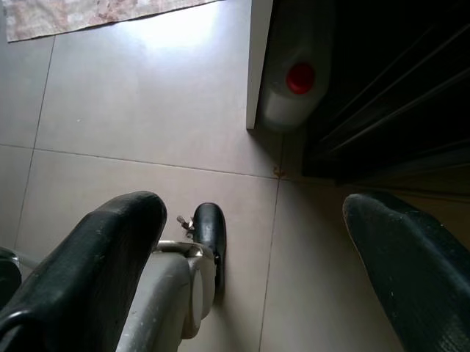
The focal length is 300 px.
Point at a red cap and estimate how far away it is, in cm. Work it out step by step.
Position in the image: (301, 76)
Endpoints: (300, 63), (300, 93)
Apparent size = 93 - 63 = 30 px
Real size ≈ 4.5 cm
Distance = focal length * real size / apparent size = 300 * 4.5 / 30 = 45.0 cm
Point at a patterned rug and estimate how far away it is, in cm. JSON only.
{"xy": [31, 18], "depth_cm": 74.8}
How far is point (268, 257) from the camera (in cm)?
66.2
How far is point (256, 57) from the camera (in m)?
0.327
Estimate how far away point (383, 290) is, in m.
0.081
